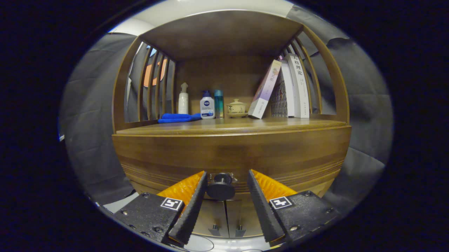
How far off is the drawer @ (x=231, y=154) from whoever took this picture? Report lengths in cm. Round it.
15 centimeters.
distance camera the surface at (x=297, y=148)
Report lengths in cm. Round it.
14 centimeters.
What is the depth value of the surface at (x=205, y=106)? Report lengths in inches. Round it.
18 inches.
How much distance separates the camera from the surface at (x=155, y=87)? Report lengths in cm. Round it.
34 centimeters.
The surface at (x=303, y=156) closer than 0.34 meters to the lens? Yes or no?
Yes.
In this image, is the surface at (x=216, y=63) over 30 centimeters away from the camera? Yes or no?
Yes.
